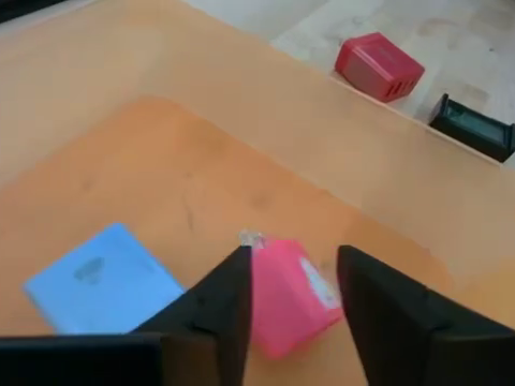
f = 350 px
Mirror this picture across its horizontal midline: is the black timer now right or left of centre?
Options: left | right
right
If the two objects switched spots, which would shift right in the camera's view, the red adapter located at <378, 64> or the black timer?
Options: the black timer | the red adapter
the red adapter
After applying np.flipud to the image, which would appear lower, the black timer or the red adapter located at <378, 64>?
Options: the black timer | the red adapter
the red adapter
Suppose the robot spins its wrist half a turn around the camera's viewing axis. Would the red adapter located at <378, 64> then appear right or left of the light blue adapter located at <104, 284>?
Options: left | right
left
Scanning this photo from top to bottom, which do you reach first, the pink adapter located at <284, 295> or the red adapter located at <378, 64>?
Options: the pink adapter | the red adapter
the red adapter
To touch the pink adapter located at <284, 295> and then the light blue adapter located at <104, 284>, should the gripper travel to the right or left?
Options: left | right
left
